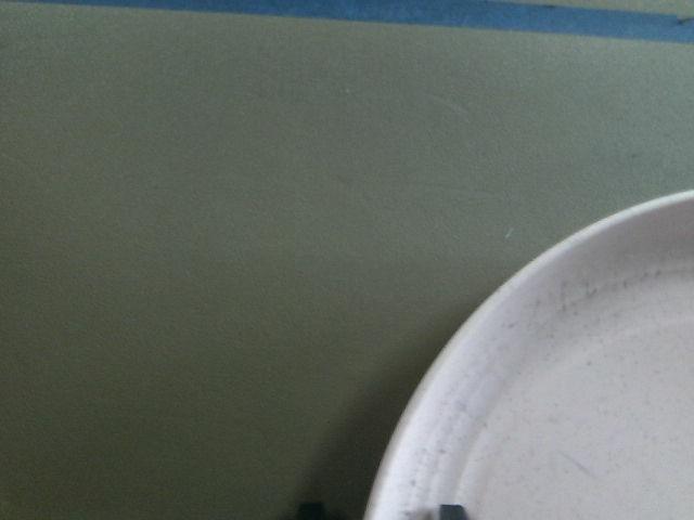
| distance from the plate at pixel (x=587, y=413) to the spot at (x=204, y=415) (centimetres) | 11.8 |
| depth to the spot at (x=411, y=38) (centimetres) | 16.6 |
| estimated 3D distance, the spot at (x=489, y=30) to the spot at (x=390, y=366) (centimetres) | 11.5 |
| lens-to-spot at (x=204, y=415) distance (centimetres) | 15.5 |
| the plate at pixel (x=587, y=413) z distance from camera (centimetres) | 15.5 |
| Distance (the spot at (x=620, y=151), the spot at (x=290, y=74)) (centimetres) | 11.2 |
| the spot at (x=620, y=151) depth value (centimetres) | 16.8 |
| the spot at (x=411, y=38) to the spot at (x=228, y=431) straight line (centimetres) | 13.9 |
